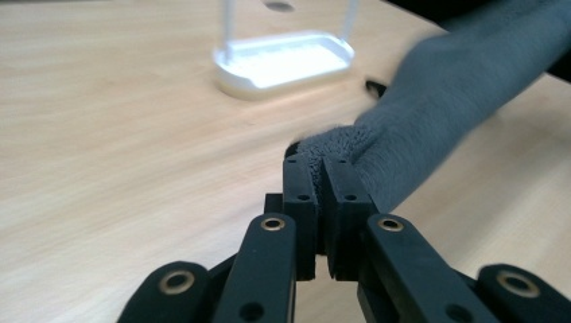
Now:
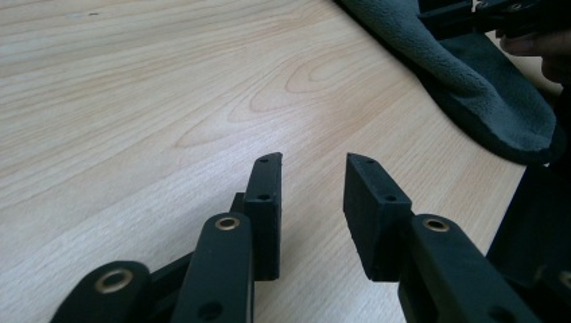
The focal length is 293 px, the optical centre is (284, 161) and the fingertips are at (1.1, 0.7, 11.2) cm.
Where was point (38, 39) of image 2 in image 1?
[222, 143]
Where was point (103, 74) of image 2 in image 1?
[259, 166]
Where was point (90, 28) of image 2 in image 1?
[250, 134]
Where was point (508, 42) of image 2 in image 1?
out of view
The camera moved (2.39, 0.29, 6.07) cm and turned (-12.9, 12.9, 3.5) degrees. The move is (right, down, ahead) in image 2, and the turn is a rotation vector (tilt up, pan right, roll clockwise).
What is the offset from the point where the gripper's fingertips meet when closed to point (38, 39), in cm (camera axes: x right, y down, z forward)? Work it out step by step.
Match in image 1: (222, 143)
Lens distortion: small
Without the rotation = (222, 143) rotated by (12.9, -12.9, -3.5) degrees = (140, 77)
Parallax in x = 140 − 38 = 102 px
Pixels from centre = 140 − 284 = -144 px
Depth = (focal length × move right − pixels from centre × move ahead) ÷ parallax = (293 × 2.39 − (-144) × 6.07) ÷ 102 = (700.27 − (-874.08)) ÷ 102 = 1574.35 ÷ 102 = 15.4 cm
Right of the camera ≈ -13.1 cm
Down from the camera ≈ -6.5 cm
Offset = (right, down, depth) − fingertips = (-13.1, -6.5, 15.4) − (1.1, 0.7, 11.2) = (-14.2, -7.2, 4.2) cm
Is that point where the fingertips would close? no
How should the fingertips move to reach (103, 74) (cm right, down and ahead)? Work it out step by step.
Match in image 1: (259, 166)
Lens distortion: small
Without the rotation = (259, 166) rotated by (12.9, -12.9, -3.5) degrees = (187, 101)
Parallax in x = 187 − 103 = 84 px
Pixels from centre = 187 − 284 = -97 px
Depth = (focal length × move right − pixels from centre × move ahead) ÷ parallax = (293 × 2.39 − (-97) × 6.07) ÷ 84 = (700.27 − (-588.79)) ÷ 84 = 1289.06 ÷ 84 = 15.3 cm
Right of the camera = (x − centre x) × depth ÷ focal length = (103 − 284) × 15.3 ÷ 293 = -9.5 cm
Down from the camera = (y − centre y) × depth ÷ focal length = (74 − 161) × 15.3 ÷ 293 = -4.5 cm
Offset = (right, down, depth) − fingertips = (-9.5, -4.5, 15.3) − (1.1, 0.7, 11.2) = (-10.6, -5.2, 4.1) cm
Is that point where the fingertips would close? no
